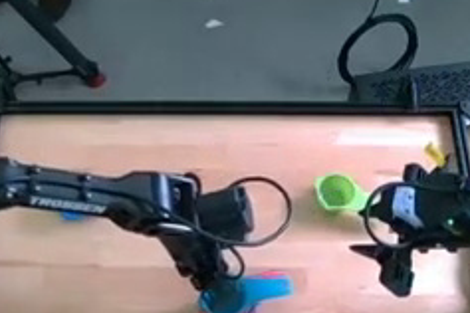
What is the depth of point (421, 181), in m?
0.862
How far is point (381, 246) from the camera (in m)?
0.840
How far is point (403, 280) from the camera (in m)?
0.812
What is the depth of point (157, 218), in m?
0.764
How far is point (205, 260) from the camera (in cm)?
89.6
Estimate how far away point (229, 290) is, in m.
0.869
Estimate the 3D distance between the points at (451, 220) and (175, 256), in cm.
36.1
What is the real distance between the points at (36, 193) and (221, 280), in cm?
29.9
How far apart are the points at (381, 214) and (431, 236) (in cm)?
7.0
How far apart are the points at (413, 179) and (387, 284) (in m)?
0.153
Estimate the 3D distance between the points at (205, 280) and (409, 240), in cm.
28.6
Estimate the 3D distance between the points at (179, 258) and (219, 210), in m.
0.105
